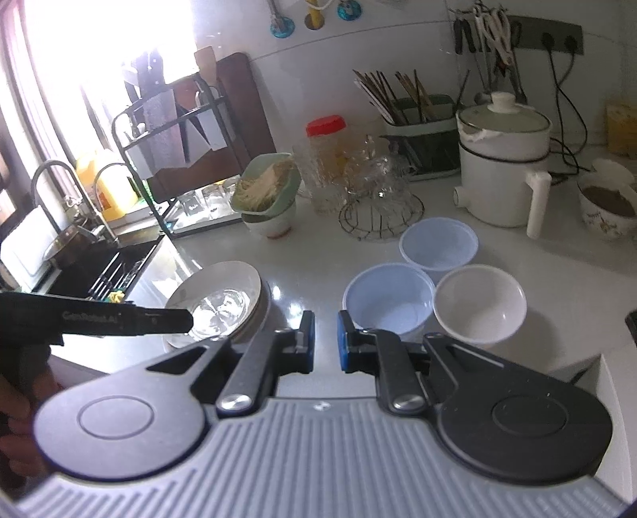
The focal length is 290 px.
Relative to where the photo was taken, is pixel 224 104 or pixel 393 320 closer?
pixel 393 320

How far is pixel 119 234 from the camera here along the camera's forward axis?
91.6 cm

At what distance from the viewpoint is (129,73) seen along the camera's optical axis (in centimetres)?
47.3

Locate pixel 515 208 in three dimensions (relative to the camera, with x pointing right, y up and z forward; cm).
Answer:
(32.4, 6.0, 41.2)

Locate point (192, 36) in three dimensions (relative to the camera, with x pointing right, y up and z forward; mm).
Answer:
(-326, 523, 551)

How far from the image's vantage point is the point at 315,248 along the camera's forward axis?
21.49 inches

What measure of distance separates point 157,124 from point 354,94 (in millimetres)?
459

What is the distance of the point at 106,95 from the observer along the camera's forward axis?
0.77 meters

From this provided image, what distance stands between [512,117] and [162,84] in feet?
2.16

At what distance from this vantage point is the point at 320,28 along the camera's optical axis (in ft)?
1.74

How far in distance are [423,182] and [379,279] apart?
331 mm

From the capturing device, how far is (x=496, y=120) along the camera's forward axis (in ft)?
1.20

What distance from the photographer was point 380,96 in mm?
535

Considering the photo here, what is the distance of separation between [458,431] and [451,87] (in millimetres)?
722

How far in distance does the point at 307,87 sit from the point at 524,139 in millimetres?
488

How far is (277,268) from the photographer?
0.53 metres

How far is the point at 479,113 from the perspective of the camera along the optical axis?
39.8 cm

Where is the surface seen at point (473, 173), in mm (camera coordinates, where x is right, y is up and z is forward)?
(254, 118, 435)

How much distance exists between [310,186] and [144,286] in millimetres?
459

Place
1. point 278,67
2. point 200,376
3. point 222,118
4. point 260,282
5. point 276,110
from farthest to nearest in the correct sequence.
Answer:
point 276,110, point 278,67, point 222,118, point 260,282, point 200,376

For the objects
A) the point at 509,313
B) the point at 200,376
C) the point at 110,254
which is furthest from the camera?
the point at 110,254

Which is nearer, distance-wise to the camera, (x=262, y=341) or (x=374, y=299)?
(x=262, y=341)

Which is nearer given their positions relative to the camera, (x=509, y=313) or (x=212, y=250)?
(x=509, y=313)
